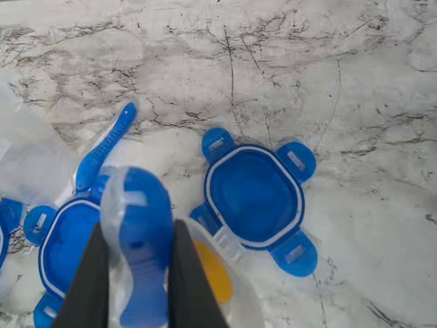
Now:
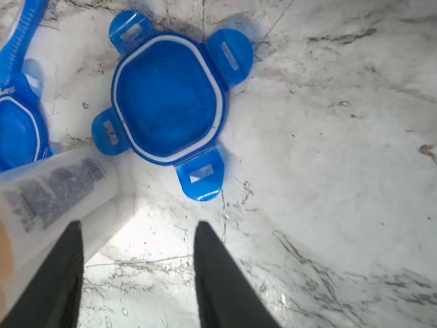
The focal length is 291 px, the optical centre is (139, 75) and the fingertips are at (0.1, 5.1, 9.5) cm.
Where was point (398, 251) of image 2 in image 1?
out of view
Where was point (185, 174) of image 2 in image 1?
[280, 257]
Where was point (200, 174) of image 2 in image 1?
[293, 255]
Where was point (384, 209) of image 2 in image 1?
[425, 263]
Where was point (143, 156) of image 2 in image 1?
[240, 243]
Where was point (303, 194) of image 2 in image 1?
[372, 261]
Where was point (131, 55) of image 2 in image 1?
[219, 160]
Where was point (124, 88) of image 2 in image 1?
[215, 186]
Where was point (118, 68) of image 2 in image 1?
[208, 170]
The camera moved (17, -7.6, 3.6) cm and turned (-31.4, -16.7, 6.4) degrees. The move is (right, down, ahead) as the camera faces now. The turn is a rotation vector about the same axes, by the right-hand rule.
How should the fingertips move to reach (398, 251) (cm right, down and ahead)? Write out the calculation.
Same point in image 1: out of view, so can't triangulate
Depth: about 15.0 cm
Right of the camera: about 13.4 cm
Down from the camera: about 8.5 cm
Offset = (right, down, depth) - fingertips = (13.4, 8.5, 15.0) - (0.1, 5.1, 9.5) = (13.3, 3.4, 5.5) cm
Between the fingers? no
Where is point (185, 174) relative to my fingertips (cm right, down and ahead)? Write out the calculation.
Same point in image 1: (280, 257)
Lens distortion: small
Without the rotation = (280, 257) rotated by (31.4, 16.7, -6.4) degrees = (382, 72)
Disparity in x = 382 - 185 = 197 px
Pixels from centre = 382 - 139 = 243 px
Depth = (focal length * move right - pixels from centre * move ahead) / disparity = (291 * 17 - 243 * 3.6) / 197 = (4947 - 874.8) / 197 = 4072.2 / 197 = 20.7 cm
Right of the camera: about 3.3 cm
Down from the camera: about 6.6 cm
Offset = (right, down, depth) - fingertips = (3.3, 6.6, 20.7) - (0.1, 5.1, 9.5) = (3.2, 1.5, 11.2) cm
Between the fingers? no
